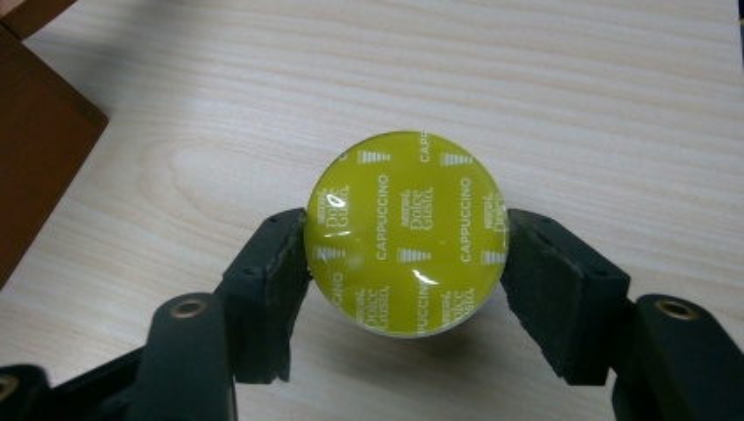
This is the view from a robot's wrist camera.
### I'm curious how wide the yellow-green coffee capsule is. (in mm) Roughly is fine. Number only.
46

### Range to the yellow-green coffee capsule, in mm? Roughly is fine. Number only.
85

